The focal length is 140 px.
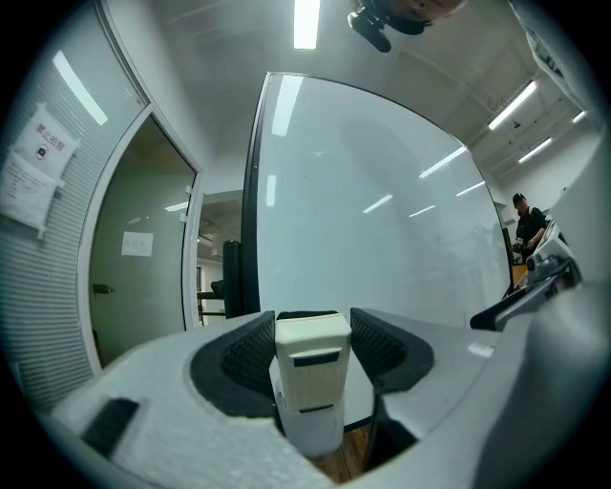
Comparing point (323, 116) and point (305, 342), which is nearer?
point (305, 342)

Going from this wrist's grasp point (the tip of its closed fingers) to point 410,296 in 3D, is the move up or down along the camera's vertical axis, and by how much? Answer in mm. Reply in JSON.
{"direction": "down", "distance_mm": 35}

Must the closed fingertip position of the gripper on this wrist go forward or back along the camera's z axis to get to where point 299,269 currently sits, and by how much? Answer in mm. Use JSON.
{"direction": "forward", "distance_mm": 69}

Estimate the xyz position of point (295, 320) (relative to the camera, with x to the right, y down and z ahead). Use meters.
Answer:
(-0.008, 0.052, 0.089)

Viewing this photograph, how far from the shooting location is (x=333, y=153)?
235 mm

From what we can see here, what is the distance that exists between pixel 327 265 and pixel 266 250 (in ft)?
0.27

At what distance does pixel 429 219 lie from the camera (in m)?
0.25

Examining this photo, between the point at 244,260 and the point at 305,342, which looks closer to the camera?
the point at 305,342

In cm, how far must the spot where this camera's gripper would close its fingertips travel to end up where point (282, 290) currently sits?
7.1

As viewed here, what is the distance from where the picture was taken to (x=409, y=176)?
26.3 centimetres

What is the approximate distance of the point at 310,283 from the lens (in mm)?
177

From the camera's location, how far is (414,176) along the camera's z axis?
267mm

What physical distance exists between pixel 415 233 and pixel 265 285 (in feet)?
0.88

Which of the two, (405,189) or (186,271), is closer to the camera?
(405,189)

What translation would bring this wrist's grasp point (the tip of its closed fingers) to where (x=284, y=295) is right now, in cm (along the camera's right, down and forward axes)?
(-3.6, 1.0, 5.8)

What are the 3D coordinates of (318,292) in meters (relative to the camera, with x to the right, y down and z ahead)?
(0.014, 0.063, 0.176)

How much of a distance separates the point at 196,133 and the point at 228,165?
56.3 centimetres

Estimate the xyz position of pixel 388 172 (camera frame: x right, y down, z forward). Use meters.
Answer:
(0.163, -0.144, 0.253)

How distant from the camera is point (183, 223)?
3.944 feet

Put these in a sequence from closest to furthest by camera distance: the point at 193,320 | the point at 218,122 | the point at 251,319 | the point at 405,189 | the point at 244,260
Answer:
the point at 251,319
the point at 244,260
the point at 405,189
the point at 193,320
the point at 218,122

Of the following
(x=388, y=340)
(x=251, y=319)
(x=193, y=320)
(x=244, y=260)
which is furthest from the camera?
(x=193, y=320)

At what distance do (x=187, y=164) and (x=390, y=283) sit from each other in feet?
6.47

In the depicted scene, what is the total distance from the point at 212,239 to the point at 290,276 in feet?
14.57

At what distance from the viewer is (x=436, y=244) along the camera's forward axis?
9.31 inches

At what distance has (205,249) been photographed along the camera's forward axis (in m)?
3.59

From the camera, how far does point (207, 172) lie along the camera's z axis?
147.3 cm

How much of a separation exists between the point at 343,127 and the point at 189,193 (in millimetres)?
1724
